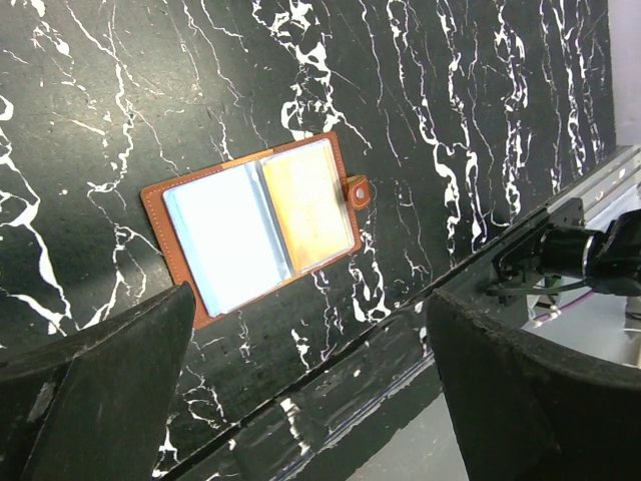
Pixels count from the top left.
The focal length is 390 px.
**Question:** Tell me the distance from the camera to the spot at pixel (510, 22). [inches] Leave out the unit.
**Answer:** 16.9

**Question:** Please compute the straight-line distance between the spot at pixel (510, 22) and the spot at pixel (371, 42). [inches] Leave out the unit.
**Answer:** 8.1

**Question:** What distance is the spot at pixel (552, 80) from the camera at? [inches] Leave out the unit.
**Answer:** 19.1

